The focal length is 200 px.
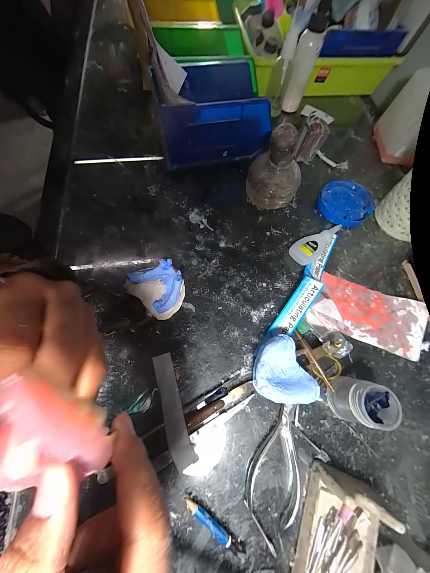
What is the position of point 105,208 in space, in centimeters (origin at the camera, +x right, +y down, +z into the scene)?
(-16.4, -11.6, 30.5)

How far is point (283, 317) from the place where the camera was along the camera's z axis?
249mm

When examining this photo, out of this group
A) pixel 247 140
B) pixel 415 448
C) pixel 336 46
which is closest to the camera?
pixel 415 448

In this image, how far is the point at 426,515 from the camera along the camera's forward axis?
0.200 m

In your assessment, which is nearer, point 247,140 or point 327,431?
point 327,431

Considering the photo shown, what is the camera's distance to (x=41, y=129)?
1.434m

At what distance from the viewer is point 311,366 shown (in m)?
0.229

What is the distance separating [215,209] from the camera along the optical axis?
313 millimetres

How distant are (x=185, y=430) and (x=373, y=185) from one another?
0.466 metres

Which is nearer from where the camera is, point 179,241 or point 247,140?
point 179,241

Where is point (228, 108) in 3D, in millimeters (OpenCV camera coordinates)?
(18, -237, 271)

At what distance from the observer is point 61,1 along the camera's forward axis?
1.282 ft

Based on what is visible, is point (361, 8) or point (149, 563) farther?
point (361, 8)

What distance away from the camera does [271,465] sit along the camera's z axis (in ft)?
0.682

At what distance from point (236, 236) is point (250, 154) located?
0.520ft

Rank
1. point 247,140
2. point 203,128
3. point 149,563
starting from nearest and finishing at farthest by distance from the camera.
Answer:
point 149,563, point 203,128, point 247,140

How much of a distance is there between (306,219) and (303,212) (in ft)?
0.041

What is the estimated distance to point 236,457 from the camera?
208 mm

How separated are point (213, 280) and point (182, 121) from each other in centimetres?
22.1

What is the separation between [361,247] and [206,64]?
14.48 inches

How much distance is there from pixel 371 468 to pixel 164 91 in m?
0.476

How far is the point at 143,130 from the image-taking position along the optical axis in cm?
35.2

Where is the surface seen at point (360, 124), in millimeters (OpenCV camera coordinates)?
(324, -361, 454)
